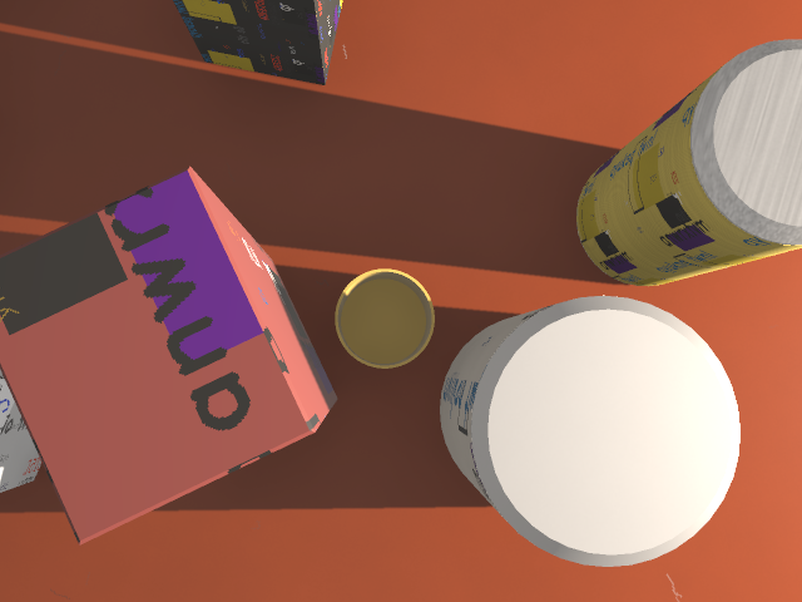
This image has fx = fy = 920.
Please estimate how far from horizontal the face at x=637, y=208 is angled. about 90°
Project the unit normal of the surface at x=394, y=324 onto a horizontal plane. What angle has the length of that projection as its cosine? about 90°
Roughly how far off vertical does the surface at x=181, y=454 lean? about 90°
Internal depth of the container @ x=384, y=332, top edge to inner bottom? about 1 inch
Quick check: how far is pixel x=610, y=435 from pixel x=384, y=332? about 5 inches
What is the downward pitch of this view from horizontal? about 85°
